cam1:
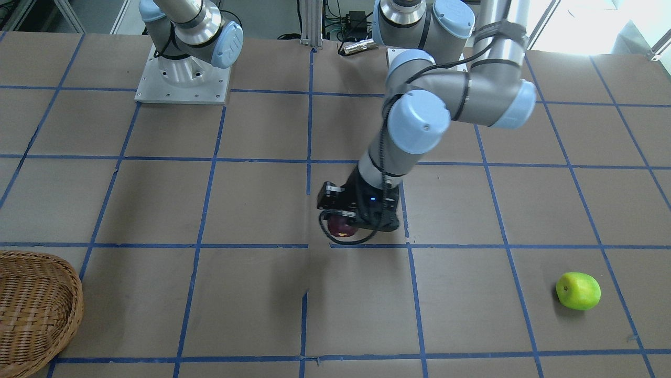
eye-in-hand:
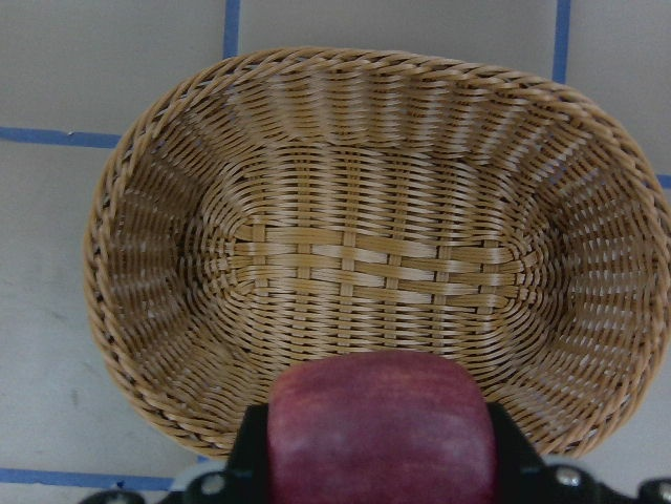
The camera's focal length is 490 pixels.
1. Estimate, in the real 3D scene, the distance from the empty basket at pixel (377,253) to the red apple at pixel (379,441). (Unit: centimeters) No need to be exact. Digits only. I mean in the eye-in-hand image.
21
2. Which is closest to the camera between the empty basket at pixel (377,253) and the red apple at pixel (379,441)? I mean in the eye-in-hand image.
red apple
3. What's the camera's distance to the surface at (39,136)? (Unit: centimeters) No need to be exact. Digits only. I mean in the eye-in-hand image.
34
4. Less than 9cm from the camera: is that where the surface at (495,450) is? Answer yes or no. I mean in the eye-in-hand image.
No
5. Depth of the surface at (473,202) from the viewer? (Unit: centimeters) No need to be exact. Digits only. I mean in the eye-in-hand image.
34
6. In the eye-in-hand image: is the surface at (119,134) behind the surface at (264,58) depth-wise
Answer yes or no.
Yes
